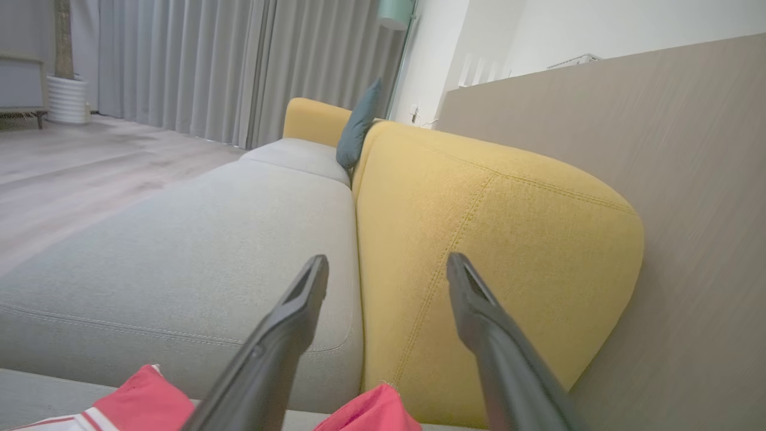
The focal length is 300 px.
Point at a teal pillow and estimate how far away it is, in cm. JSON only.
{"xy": [362, 114], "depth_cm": 155.1}
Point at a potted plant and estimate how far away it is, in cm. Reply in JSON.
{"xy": [67, 88], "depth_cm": 223.3}
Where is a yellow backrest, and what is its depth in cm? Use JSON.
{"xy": [471, 196], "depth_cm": 34.5}
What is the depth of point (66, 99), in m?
2.25
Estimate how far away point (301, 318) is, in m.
0.08
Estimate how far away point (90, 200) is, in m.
1.31
